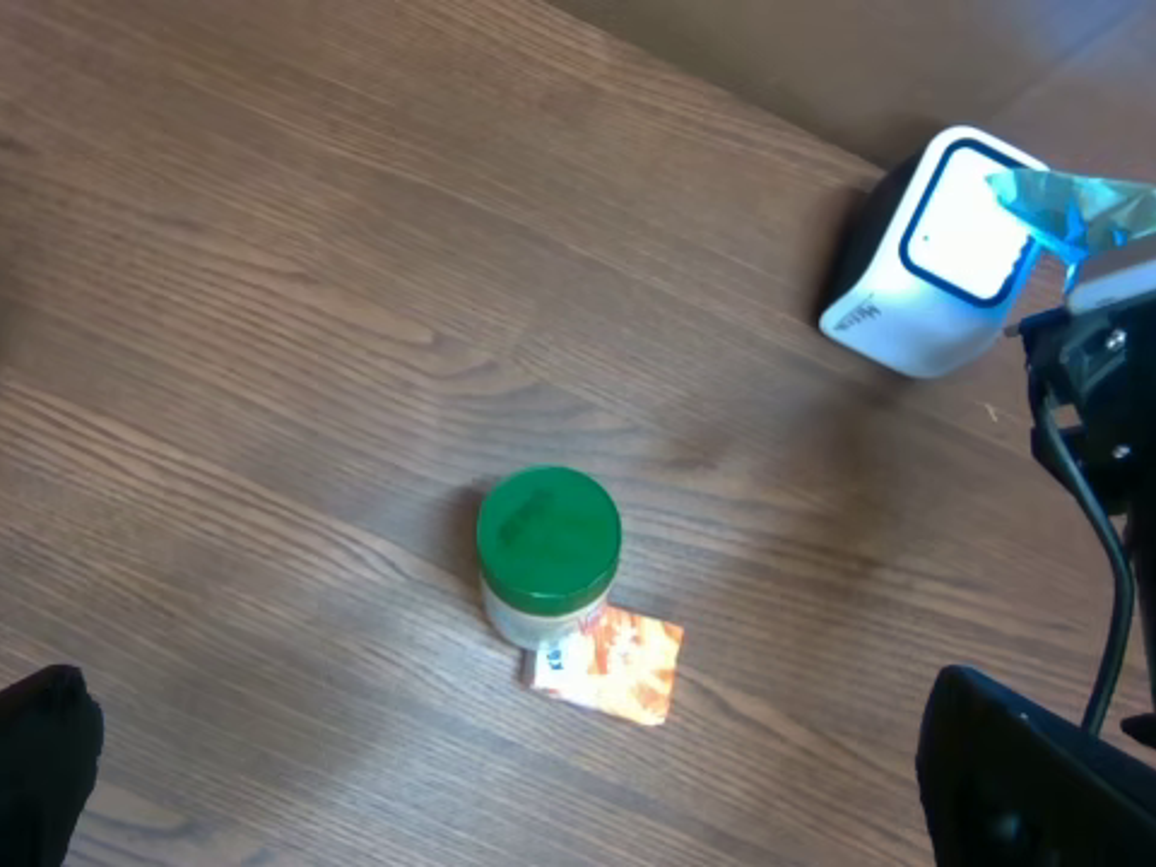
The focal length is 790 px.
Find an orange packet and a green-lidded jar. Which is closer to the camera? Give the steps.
Orange packet: at (603, 670), depth ≈ 40.4 cm
Green-lidded jar: at (550, 518), depth ≈ 35.5 cm
Compare the depths: 35.5 < 40.4
Closer: green-lidded jar
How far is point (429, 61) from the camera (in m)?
0.50
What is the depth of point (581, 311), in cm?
47.9
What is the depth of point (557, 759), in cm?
41.6
